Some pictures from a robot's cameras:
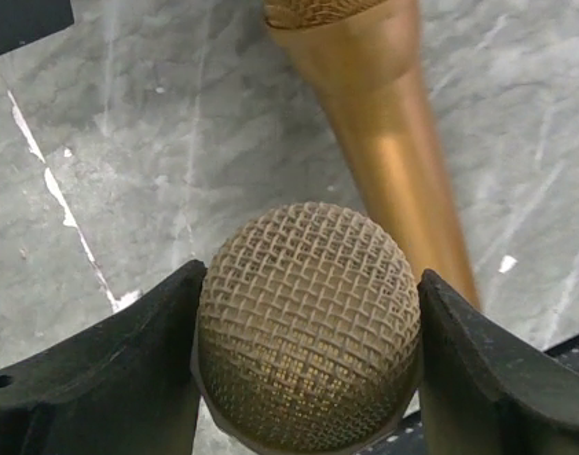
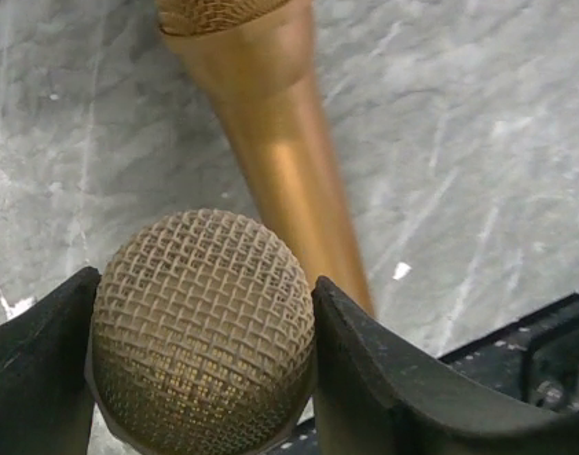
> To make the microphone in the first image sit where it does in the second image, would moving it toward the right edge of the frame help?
No
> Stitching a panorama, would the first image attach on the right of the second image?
No
